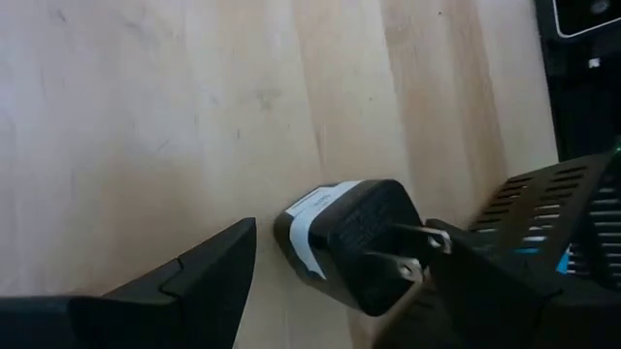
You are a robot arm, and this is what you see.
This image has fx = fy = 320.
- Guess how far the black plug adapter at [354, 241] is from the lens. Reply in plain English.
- 3.7 in from the camera.
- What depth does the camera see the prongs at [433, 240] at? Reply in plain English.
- It's about 3.7 in away.
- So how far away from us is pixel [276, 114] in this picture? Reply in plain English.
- 5.2 in from the camera.
